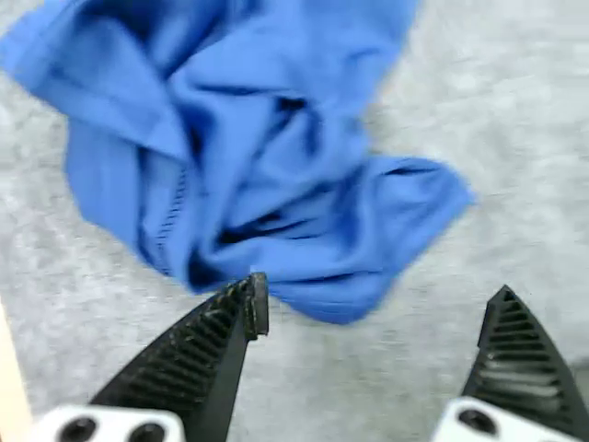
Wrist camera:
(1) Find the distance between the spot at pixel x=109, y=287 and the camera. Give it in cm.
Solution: 22.4 cm.
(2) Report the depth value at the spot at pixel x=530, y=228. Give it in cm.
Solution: 22.5 cm.
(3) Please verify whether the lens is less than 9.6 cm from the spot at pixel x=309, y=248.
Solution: No.
